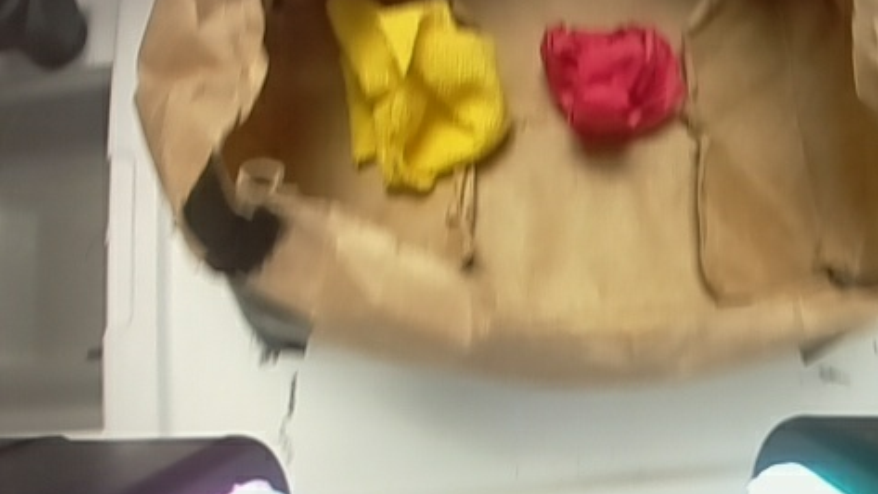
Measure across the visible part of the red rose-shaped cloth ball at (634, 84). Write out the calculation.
Physical span: about 5.9 cm
Edges: (548, 84), (684, 84)
Span in the image = 684 - 548 = 136 px
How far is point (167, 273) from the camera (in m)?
0.270
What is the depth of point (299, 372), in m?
0.263
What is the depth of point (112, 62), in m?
0.292
